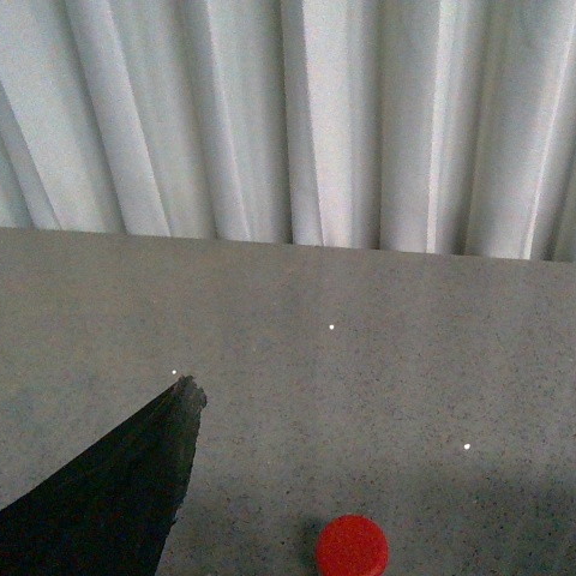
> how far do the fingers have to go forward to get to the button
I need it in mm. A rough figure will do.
I'd say 72 mm.
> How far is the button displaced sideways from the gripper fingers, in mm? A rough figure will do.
My estimate is 5 mm to the left.
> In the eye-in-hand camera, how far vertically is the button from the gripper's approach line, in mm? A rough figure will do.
Jog 167 mm down.
